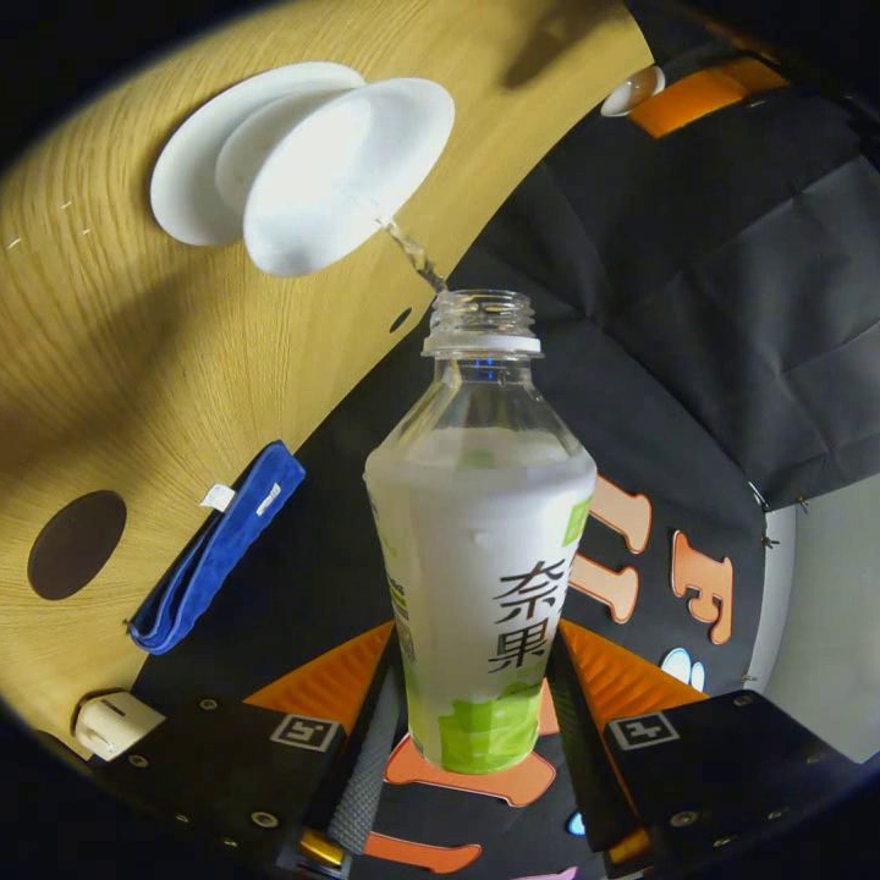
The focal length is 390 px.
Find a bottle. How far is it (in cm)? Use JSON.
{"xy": [482, 474], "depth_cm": 7.9}
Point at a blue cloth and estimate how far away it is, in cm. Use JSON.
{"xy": [182, 594], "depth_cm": 29.2}
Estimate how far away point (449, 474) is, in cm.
7.9
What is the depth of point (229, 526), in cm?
36.1
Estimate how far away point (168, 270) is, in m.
0.10
